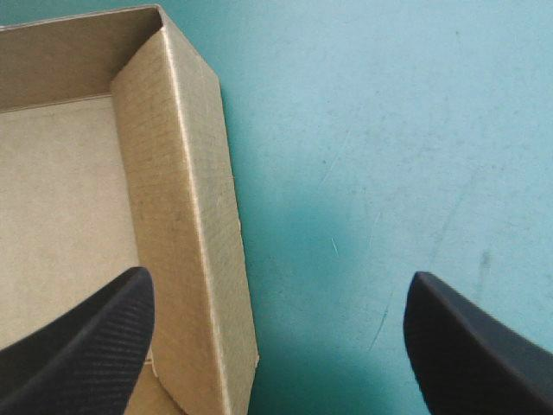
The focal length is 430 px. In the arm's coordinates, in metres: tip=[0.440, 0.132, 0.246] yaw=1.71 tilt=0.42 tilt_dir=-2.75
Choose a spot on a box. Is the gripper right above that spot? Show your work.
Box: at (117, 181)
Where the gripper would land: (302, 248)
Gap right in the picture ≈ -0.126 m
Gap up in the picture ≈ 0.041 m
Picture right, in the arm's axes = (cos(yaw), sin(yaw)) = (cos(1.71), sin(1.71)) = (-0.139, 0.990)
Picture up, in the arm's axes = (-sin(yaw), cos(yaw)) = (-0.990, -0.139)
Move = gap right × picture right + gap up × picture up = -0.126 × (-0.139, 0.990) + 0.041 × (-0.990, -0.139) = (-0.023, -0.130) m
Goal = tip + move = (0.440, 0.132) + (-0.023, -0.130) = (0.417, 0.002) m
Distance to move = √((-0.023)² + (-0.130)²) = 0.132 m
Lined up (within 0.02 m)? 0.132 ≥ 0.02, so no
